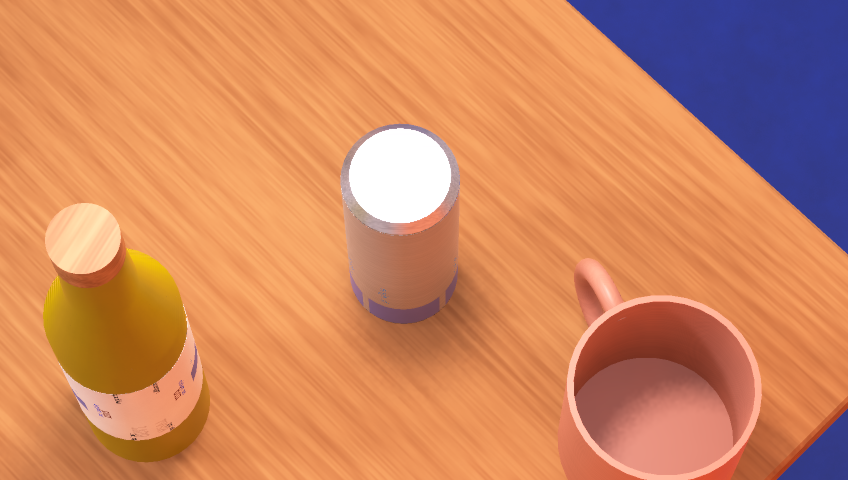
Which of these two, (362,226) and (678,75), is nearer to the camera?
(362,226)

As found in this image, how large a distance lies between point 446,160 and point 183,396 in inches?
6.42

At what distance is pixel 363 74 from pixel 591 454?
0.258 m

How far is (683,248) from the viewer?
120.1cm

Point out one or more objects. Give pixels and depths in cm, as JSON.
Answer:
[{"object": "bottle", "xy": [122, 338], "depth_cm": 101.5}]

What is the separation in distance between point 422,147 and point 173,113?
0.199m

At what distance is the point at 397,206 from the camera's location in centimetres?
106.6

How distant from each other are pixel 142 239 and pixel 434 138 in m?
0.197

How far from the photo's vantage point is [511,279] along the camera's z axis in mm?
1196

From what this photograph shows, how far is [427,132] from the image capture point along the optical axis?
108.0cm

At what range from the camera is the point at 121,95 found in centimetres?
123.1

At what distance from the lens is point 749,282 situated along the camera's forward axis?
119.4 centimetres

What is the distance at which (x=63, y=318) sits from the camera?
101.6 centimetres

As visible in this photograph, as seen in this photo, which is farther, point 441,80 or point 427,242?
point 441,80

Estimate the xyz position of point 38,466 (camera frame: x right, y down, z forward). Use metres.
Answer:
(-0.185, 0.109, 1.164)

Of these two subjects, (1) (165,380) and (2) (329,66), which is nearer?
(1) (165,380)

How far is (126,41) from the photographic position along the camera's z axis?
124.1 cm

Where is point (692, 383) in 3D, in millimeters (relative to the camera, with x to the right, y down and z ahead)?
(130, 69, 1172)
